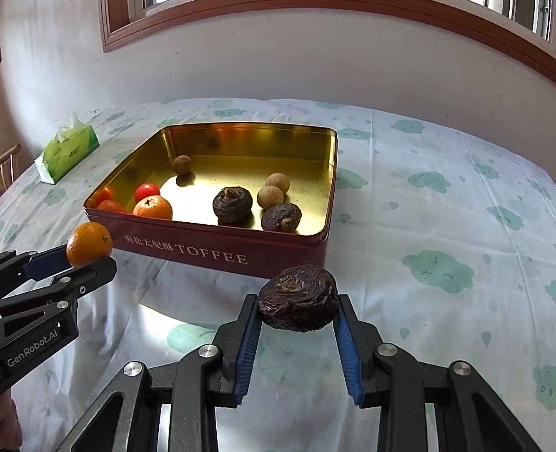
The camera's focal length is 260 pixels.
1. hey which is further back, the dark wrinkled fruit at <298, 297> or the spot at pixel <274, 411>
The spot at pixel <274, 411>.
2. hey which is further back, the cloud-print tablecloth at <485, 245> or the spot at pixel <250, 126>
The spot at pixel <250, 126>.
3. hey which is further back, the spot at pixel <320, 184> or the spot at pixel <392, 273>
The spot at pixel <320, 184>.
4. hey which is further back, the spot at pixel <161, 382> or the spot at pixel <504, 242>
The spot at pixel <504, 242>.
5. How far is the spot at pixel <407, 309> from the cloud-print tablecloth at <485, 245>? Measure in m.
approx 0.135 m
